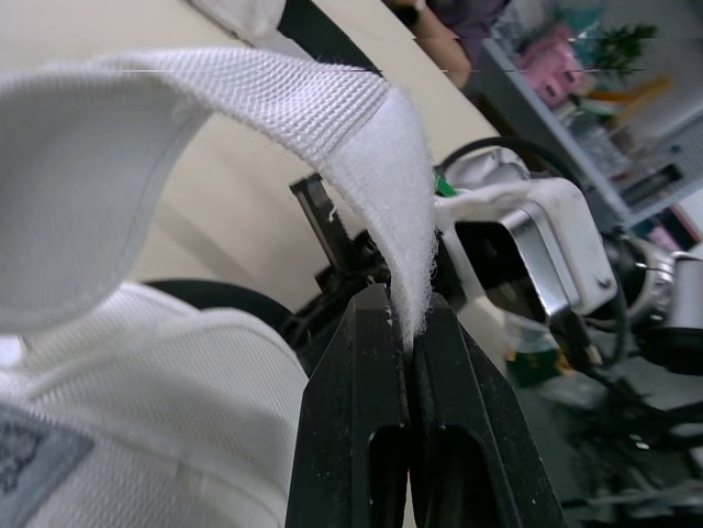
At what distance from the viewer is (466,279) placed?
0.632ft

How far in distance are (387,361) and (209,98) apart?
0.150 ft

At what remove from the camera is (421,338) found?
0.231ft

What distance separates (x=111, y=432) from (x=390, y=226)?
69mm

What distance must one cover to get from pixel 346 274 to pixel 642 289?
226 mm

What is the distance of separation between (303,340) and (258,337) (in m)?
0.04

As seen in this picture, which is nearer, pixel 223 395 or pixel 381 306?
pixel 381 306

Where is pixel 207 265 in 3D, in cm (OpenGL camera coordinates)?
(-6.3, 0.0, -18.6)

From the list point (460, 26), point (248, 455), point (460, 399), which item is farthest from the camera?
point (460, 26)

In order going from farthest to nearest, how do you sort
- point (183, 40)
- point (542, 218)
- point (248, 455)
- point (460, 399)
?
point (183, 40) > point (542, 218) > point (248, 455) > point (460, 399)

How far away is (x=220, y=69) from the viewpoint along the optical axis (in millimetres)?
62

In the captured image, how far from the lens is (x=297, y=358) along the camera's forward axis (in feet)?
0.48

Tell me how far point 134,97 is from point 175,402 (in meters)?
0.07

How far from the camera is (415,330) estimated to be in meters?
0.07

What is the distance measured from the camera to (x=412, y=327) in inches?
2.84

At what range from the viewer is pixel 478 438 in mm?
58

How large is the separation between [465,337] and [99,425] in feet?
0.24

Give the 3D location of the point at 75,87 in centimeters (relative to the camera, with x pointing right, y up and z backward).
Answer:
(-3.9, 2.5, -6.0)

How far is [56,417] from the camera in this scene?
81 millimetres

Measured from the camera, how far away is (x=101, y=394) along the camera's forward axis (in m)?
0.09

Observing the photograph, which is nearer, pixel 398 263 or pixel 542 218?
pixel 398 263

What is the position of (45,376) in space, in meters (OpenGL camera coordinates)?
(-0.060, -0.022, -0.084)

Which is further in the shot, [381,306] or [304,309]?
[304,309]
